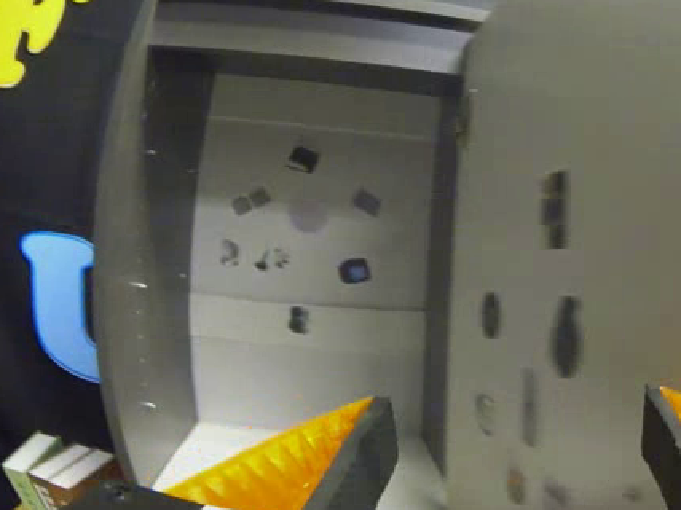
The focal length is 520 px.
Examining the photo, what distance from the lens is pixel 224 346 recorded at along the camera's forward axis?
764mm

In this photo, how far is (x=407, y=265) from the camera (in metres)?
0.773

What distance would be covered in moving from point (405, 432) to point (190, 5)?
727mm

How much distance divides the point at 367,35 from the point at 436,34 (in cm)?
7.9

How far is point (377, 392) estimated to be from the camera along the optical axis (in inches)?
30.61

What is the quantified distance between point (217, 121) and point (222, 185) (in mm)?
109

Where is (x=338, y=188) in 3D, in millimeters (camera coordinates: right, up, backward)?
(-4, 109, -767)

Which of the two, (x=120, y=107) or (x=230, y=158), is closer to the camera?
(x=120, y=107)

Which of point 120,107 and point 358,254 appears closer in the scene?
point 120,107

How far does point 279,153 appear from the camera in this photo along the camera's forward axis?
0.762m

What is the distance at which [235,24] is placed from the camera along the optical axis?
521mm

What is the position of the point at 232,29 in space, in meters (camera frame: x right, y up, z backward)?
(-0.137, 0.270, -0.522)

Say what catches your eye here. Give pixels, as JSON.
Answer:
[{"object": "grey flat cabinet door", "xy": [605, 258]}]

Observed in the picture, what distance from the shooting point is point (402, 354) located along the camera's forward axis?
779mm

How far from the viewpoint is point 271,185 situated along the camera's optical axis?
764 mm

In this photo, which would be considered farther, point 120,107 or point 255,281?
point 255,281

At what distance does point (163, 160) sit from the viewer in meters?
0.618

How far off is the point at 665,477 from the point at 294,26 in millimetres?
566
